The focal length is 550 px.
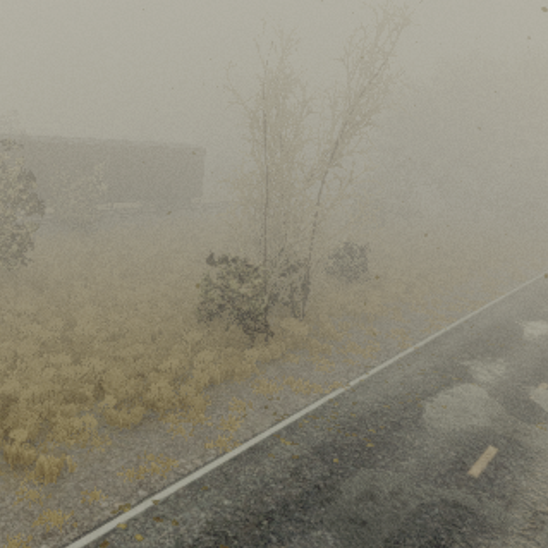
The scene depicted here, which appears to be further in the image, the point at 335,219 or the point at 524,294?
the point at 335,219

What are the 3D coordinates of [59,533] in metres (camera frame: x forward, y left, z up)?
(9.47, 3.57, -4.14)

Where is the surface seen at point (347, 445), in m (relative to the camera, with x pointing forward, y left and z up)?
(13.18, -1.42, -3.51)

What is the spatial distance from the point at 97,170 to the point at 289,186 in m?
14.5

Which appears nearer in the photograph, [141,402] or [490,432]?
[141,402]

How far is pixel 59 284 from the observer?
21.3m

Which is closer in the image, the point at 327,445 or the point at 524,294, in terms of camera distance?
the point at 327,445

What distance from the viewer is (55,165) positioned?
27933 mm

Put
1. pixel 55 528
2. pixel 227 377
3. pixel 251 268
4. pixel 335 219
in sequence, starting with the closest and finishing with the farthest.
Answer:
1. pixel 55 528
2. pixel 227 377
3. pixel 251 268
4. pixel 335 219

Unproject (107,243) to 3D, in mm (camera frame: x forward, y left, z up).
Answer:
(28208, 8847, 1626)

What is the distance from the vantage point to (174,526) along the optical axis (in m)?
9.87

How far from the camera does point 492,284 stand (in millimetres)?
30687

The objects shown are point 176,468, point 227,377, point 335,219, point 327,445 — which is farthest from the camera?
point 335,219

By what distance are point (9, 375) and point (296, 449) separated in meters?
7.34

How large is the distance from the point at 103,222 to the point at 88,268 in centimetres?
1045

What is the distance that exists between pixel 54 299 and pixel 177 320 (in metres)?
4.53

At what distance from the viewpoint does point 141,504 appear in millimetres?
10298

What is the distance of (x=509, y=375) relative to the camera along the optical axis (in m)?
18.4
